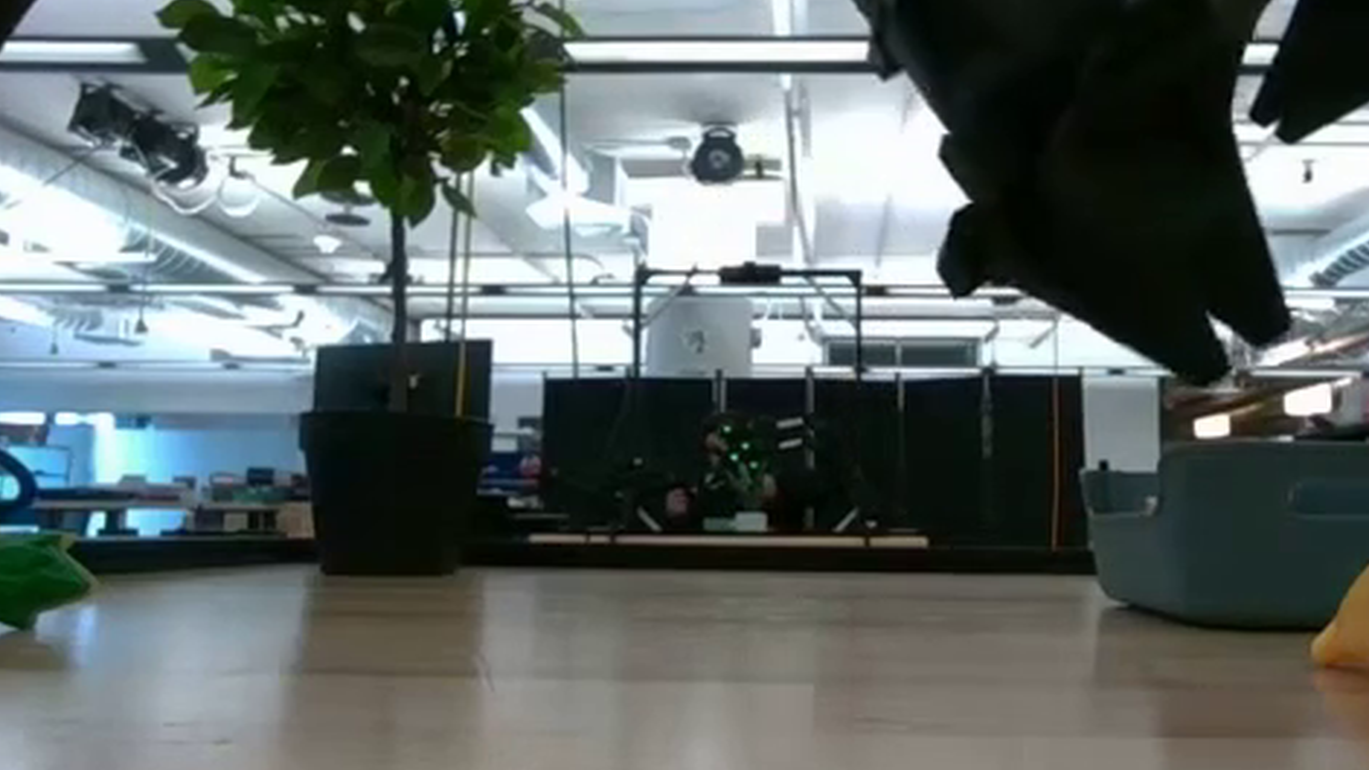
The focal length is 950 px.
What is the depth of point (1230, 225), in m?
0.240
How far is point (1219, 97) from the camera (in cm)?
23.7
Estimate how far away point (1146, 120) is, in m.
0.244
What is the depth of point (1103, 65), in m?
0.224
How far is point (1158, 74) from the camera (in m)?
0.222
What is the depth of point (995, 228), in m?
0.310
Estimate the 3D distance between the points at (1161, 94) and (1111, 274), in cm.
6.7
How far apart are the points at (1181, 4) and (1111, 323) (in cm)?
9.2
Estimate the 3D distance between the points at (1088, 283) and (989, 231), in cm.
4.2
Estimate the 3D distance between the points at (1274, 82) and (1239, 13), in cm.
25.0
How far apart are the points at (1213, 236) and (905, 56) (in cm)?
10.5
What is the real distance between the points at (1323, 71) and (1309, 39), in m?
0.017
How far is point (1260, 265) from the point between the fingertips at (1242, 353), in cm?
3.0
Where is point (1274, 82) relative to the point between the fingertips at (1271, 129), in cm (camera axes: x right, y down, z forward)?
-1.1, -1.3, -2.6
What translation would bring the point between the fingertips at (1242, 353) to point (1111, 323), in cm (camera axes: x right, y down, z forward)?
-2.9, -1.1, 2.3
